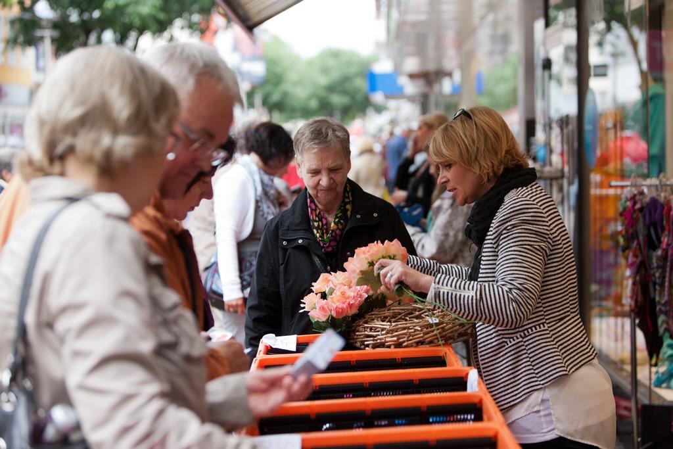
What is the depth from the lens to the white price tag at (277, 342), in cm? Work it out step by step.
Edges: (261, 341), (297, 343)
Actual size across the line of sight ≈ 14.1 cm
Apparent size = √((297 - 261)² + (343 - 341)²) = 36 px
Focal length ≈ 760 px
Distance from the camera = focal length · actual size / apparent size = 760 · 14.1 / 36 = 297.7 cm
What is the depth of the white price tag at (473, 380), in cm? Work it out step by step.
Edges: (473, 368), (472, 392)
Actual size across the line of sight ≈ 7.2 cm
Apparent size = √((473 - 472)² + (392 - 368)²) = 24 px
Distance from the camera = focal length · actual size / apparent size = 760 · 7.2 / 24 = 228.0 cm
